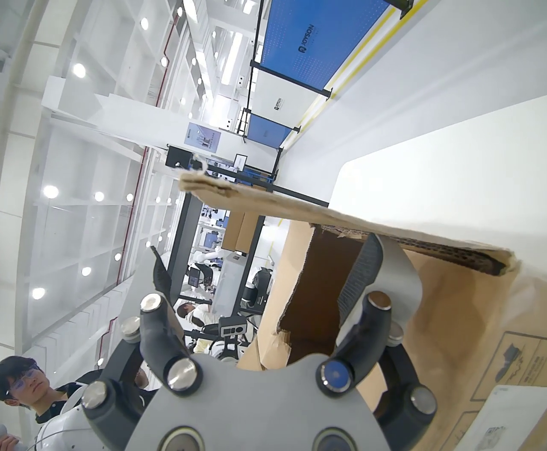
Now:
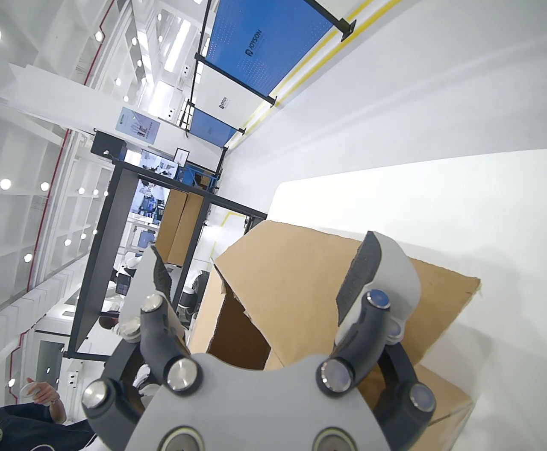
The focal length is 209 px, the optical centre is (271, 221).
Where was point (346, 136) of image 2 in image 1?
[414, 116]
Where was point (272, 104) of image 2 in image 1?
[328, 97]
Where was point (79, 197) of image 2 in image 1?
[156, 205]
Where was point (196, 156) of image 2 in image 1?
[253, 160]
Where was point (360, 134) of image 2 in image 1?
[432, 112]
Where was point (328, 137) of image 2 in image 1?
[392, 121]
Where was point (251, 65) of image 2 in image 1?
[305, 62]
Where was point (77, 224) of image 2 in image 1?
[155, 229]
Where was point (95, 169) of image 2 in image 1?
[168, 181]
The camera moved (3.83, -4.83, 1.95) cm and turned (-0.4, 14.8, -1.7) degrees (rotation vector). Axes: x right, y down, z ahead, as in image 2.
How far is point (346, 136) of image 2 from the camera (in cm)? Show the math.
Same point in image 1: (414, 116)
Lens distortion: too large to triangulate
Depth by eye ≈ 119.1 cm
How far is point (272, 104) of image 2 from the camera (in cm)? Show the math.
Same point in image 1: (328, 97)
Lens distortion: small
Corrected for the turn = (328, 97) rotated by (0.4, -14.8, 1.7) degrees = (276, 101)
Disparity in x = 276 − 272 = 4 px, too small to triangulate
Depth by eye ≈ 224.3 cm
